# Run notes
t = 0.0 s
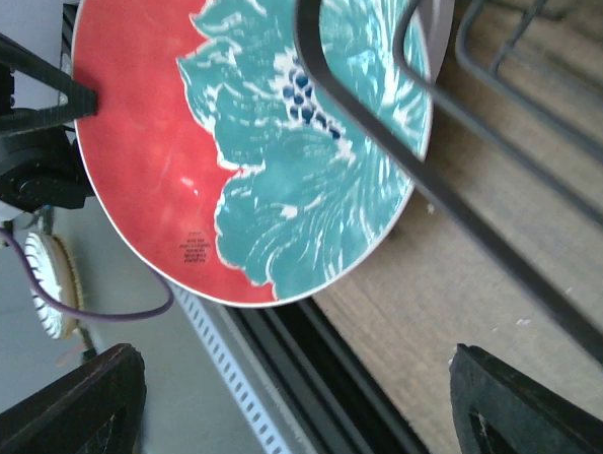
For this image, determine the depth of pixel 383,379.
25.4 centimeters
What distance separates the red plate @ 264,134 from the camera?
22.2 centimeters
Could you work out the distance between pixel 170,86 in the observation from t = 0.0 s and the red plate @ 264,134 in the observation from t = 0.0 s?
6.9 centimeters
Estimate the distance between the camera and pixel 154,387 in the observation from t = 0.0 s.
54.9 centimeters
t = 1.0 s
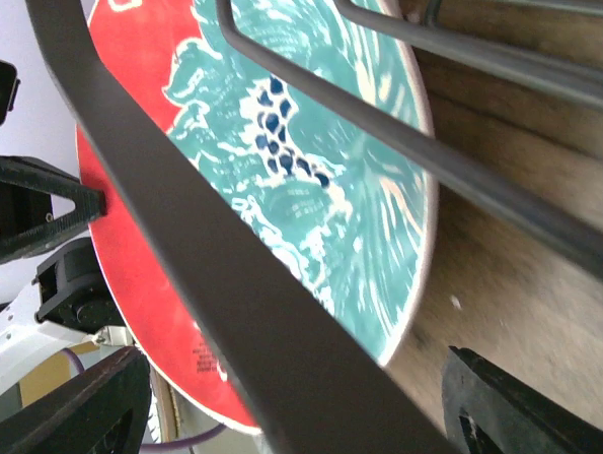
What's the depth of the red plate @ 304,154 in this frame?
14.9 centimeters
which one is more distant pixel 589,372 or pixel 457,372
Pixel 589,372
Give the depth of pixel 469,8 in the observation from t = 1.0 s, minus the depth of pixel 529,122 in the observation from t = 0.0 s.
-5.2 centimeters
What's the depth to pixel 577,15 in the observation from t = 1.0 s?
9.7 centimeters
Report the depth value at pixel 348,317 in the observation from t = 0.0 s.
26.6 centimeters
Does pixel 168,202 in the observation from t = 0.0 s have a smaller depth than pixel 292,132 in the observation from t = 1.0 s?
No
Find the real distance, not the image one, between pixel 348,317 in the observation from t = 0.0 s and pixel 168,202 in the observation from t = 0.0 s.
14.2 centimeters
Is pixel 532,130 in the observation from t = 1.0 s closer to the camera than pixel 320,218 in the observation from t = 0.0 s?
Yes
